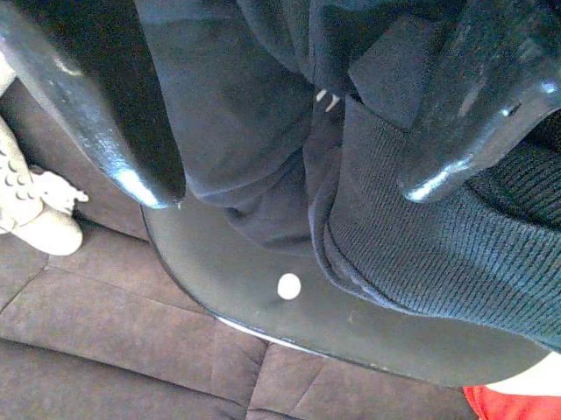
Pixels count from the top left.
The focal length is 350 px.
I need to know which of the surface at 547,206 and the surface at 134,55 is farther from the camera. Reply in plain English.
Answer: The surface at 547,206 is more distant.
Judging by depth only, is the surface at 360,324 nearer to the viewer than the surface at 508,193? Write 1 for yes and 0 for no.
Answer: 0
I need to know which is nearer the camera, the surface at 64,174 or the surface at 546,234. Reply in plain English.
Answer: The surface at 546,234 is closer.
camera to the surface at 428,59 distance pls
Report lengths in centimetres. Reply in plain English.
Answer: Approximately 10.0 cm.
